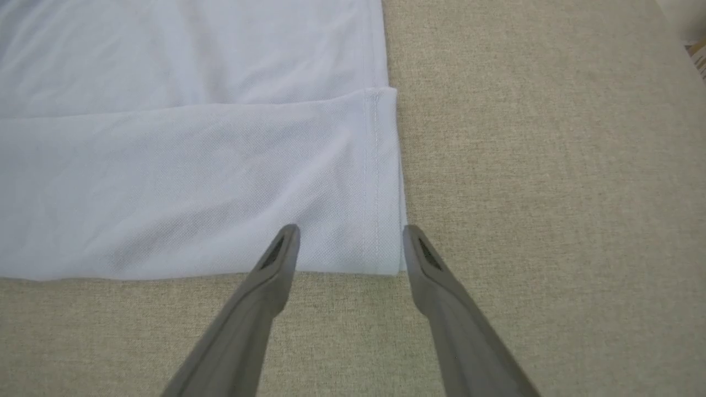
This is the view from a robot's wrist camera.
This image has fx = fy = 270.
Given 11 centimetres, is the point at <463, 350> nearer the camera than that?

yes

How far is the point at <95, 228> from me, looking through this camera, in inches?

The depth is 6.0 inches.

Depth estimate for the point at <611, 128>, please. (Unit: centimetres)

It's 17.3 centimetres away.

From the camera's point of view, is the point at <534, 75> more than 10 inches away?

no

